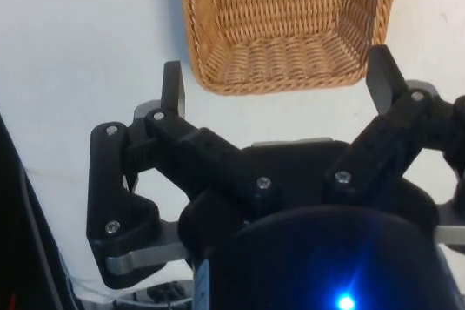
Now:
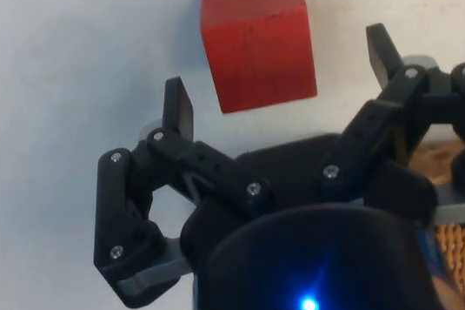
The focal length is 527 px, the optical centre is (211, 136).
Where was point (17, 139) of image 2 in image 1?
out of view
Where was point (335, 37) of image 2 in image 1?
out of view
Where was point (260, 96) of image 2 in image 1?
out of view
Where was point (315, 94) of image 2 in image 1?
out of view
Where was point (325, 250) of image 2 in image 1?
on the gripper
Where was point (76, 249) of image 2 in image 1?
out of view
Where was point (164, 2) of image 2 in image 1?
out of view
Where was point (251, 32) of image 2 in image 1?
out of view
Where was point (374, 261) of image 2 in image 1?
on the gripper
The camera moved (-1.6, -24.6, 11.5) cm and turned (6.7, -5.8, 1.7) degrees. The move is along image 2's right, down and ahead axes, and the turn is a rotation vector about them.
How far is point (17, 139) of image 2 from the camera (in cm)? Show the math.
In image 1: out of view, so can't triangulate
Depth by eye ≈ 34.5 cm
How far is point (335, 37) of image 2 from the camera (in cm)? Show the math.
In image 1: out of view, so can't triangulate
Depth by eye ≈ 29.6 cm
